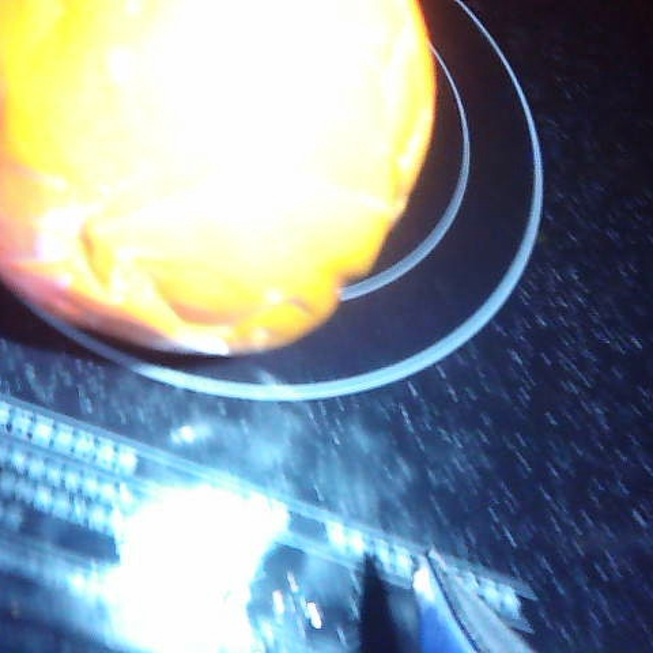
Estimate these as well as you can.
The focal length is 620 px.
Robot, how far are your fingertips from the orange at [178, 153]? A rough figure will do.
61mm

